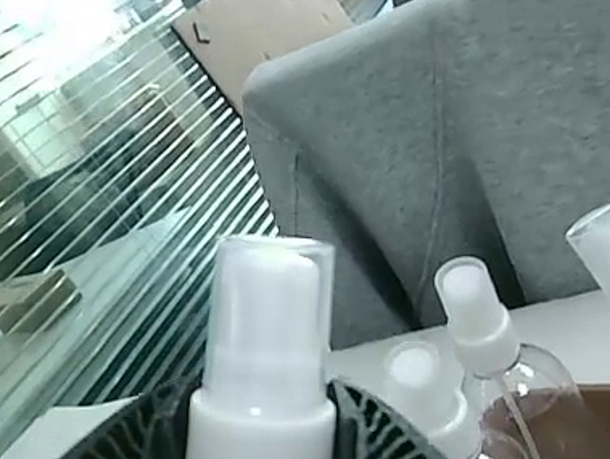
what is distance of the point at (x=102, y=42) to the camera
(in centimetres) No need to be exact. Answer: Estimated at 116 cm.
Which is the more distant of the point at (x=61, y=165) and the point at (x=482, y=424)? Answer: The point at (x=61, y=165) is the farther one.
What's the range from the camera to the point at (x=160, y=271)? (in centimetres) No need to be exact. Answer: Roughly 111 cm from the viewpoint.
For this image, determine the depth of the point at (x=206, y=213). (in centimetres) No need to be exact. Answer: Estimated at 123 cm.
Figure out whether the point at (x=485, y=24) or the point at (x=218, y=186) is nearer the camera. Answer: Should be the point at (x=485, y=24).
